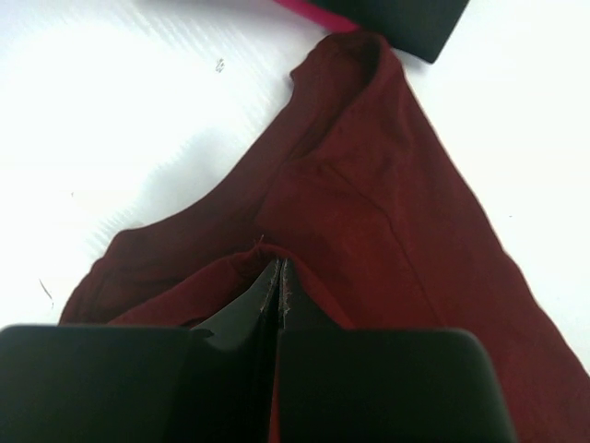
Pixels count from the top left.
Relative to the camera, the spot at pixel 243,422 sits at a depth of 6 cm.
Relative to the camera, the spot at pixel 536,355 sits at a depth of 33 cm.
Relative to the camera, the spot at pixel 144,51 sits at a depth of 21 cm.
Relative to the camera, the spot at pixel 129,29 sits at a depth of 20 cm.
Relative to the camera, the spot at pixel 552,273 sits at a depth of 33 cm.
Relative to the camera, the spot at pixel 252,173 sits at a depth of 23 cm.
